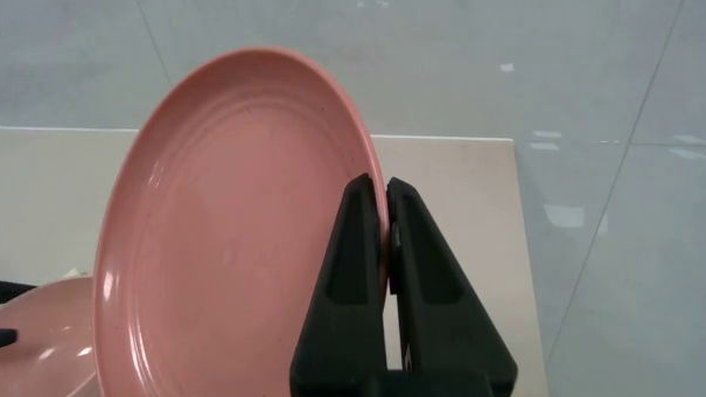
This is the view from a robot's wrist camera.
Which object has the greater depth, pixel <272, 83> or pixel <430, 137>?
pixel <430, 137>

How far away from the viewer does pixel <165, 227> sit?
18.7 centimetres

please estimate depth for pixel <532, 7>
49.2 centimetres

